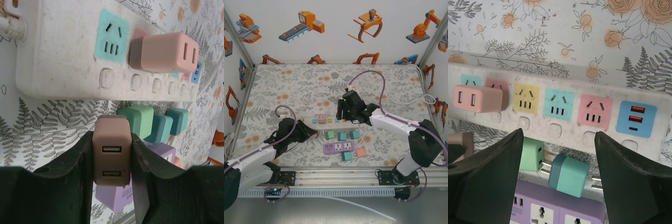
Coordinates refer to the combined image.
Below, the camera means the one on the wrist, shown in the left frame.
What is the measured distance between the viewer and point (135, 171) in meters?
0.110

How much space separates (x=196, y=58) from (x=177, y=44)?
0.113 feet

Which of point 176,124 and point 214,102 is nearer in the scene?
point 176,124

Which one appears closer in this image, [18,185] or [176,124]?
[18,185]

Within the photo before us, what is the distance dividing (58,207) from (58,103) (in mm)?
106

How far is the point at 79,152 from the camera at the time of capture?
9.8 cm

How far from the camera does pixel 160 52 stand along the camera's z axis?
0.457 ft

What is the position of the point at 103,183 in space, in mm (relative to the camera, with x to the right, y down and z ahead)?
(-6, 49, 125)

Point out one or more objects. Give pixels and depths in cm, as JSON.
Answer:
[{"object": "white power strip", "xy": [55, 51], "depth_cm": 11.0}, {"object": "dusty-pink two-port USB plug", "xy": [110, 160], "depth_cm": 12.1}]

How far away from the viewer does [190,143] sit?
18.92 inches

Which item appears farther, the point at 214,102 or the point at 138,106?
the point at 214,102

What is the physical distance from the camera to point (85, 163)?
10.8 cm

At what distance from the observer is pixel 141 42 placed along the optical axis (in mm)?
151

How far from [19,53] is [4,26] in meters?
0.017

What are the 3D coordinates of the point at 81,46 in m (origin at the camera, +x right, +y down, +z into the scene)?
(-0.020, -0.044, 0.123)

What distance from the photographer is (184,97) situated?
0.285 meters

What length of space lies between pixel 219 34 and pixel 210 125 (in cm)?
28.8

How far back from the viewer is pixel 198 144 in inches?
21.57
